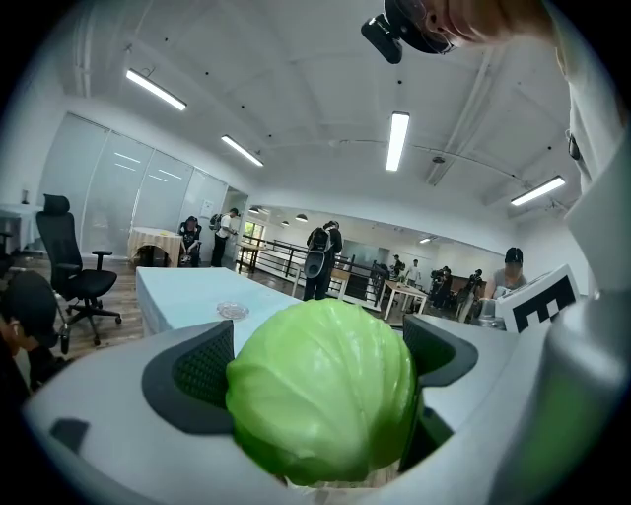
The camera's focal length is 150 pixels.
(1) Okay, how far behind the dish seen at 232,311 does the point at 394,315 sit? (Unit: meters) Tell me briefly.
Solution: Around 2.50 m deeper.
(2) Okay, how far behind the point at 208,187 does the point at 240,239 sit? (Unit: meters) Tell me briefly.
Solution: Around 1.34 m deeper.
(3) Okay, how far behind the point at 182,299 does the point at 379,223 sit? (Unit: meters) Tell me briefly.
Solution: Around 2.79 m deeper.
